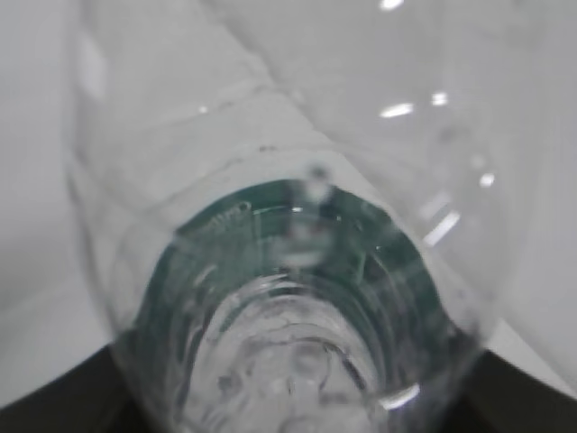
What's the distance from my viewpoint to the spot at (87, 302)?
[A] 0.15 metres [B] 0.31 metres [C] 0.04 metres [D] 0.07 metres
[B] 0.31 metres
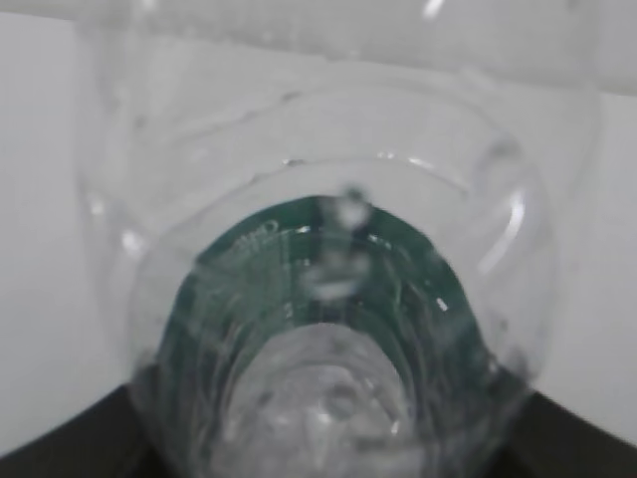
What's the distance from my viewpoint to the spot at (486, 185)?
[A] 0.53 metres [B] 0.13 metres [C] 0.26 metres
[C] 0.26 metres
